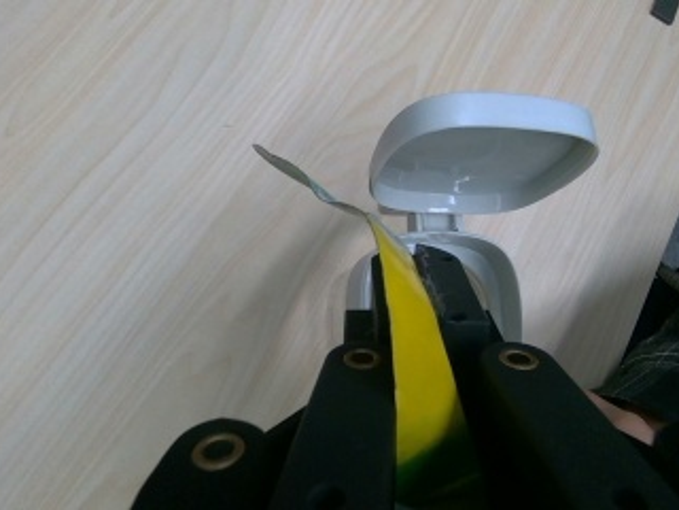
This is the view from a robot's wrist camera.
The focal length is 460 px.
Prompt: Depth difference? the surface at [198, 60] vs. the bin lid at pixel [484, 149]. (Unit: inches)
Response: Around 6.0 in.

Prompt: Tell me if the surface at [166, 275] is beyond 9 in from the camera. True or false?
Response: True.

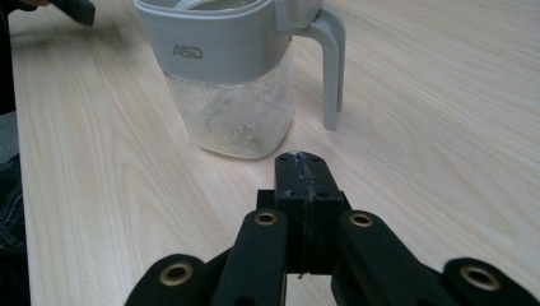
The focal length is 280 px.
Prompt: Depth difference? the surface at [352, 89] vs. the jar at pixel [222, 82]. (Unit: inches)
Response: Around 3.7 in.

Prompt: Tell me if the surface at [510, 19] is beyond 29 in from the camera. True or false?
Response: False.

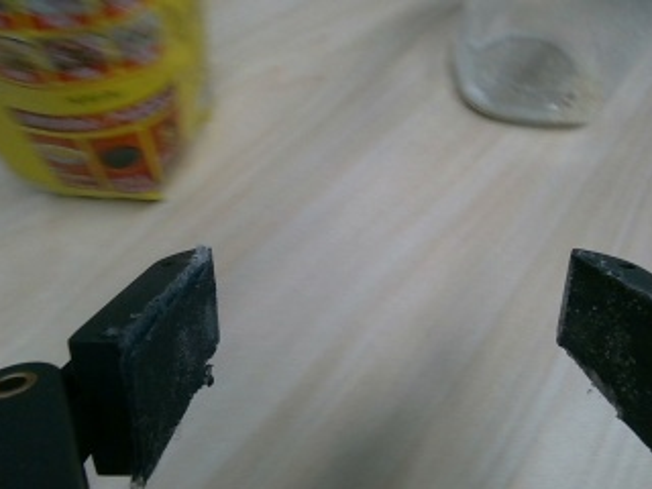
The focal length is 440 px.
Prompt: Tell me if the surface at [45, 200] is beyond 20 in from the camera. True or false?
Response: False.

